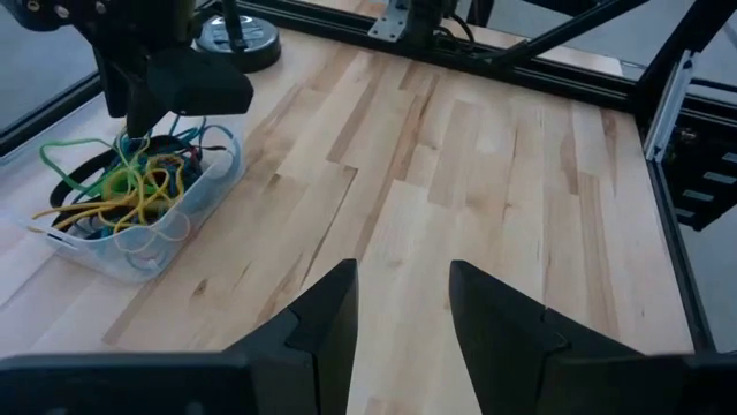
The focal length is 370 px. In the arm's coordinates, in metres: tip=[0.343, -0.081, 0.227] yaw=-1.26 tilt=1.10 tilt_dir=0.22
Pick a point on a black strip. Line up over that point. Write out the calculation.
Black strip: pixel (703, 339)
Spot straight below the gripper: below the picture
Error right in the picture ≈ 0.334 m
Error up in the picture ≈ 0.085 m
Picture right, in the arm's axes = (cos(yaw), sin(yaw)) = (cos(-1.26), sin(-1.26)) = (0.306, -0.952)
Picture up, in the arm's axes = (-sin(yaw), cos(yaw)) = (0.952, 0.306)
Move = error right × picture right + error up × picture up = 0.334 × (0.306, -0.952) + 0.085 × (0.952, 0.306) = (0.183, -0.292) m
Goal = tip + move = (0.343, -0.081) + (0.183, -0.292) = (0.526, -0.373) m
Distance to move = √(0.183² + (-0.292)²) = 0.345 m
Lined up already (within 0.02 m)? 0.345 ≥ 0.02, so no
